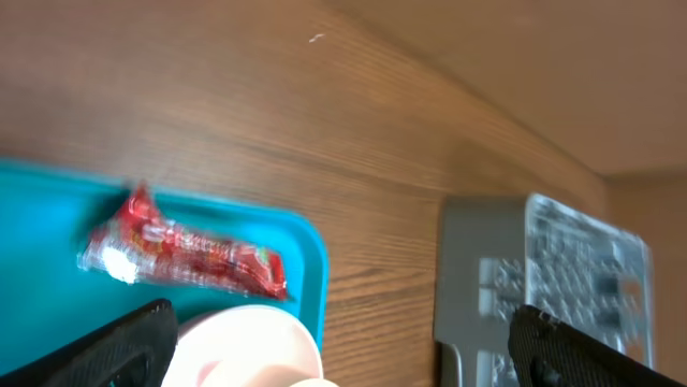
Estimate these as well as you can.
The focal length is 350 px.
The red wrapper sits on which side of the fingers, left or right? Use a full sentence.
Relative to the end effector, the red wrapper falls on the left.
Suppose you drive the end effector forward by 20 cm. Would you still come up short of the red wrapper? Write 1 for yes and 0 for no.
0
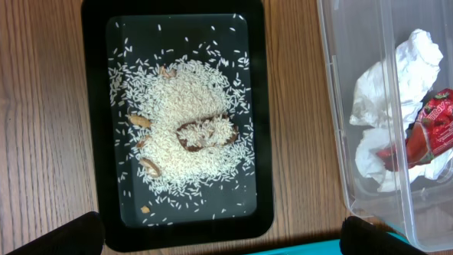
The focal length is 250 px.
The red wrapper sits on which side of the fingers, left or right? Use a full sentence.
Relative to the end effector, the red wrapper falls on the right.
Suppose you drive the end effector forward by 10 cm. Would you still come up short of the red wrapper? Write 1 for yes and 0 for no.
1
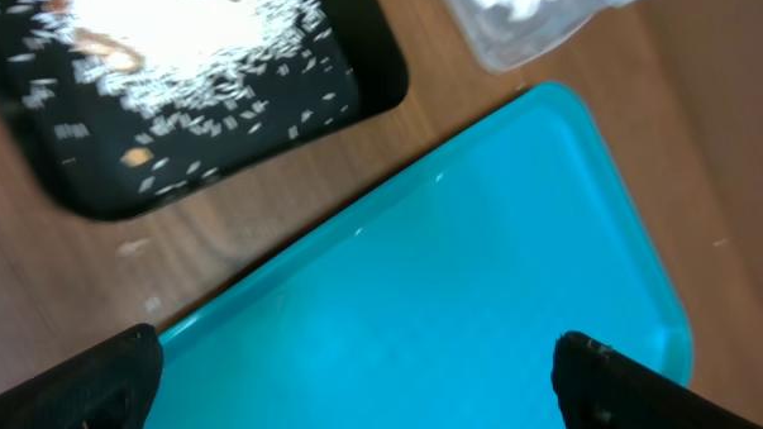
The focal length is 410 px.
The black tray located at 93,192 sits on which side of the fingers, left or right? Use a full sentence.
Relative to the end effector, the black tray falls on the left.
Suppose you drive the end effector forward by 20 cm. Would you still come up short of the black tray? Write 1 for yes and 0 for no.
0
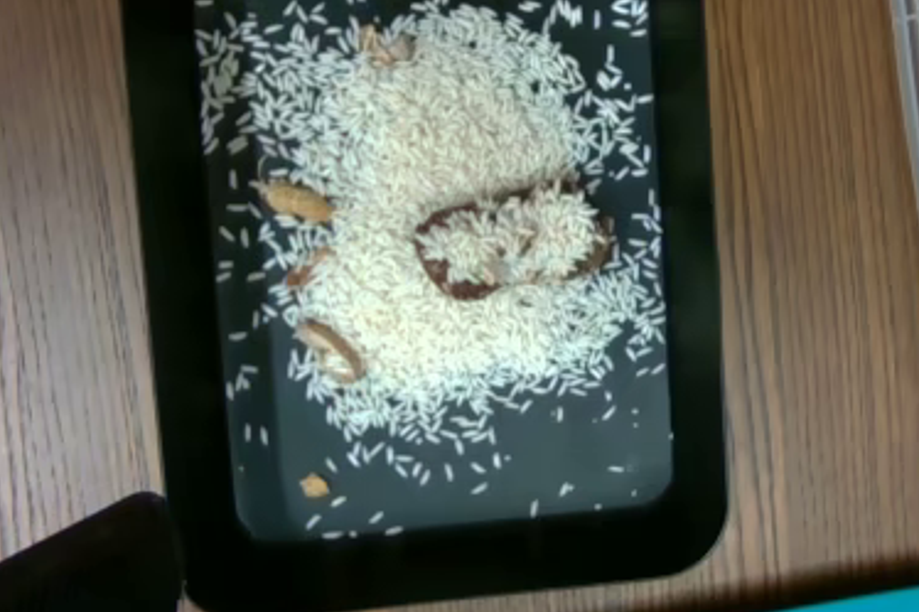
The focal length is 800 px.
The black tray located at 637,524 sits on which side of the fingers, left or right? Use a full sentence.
Relative to the end effector, the black tray located at 637,524 falls on the right.
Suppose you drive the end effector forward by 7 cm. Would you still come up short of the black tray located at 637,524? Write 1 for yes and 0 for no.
1
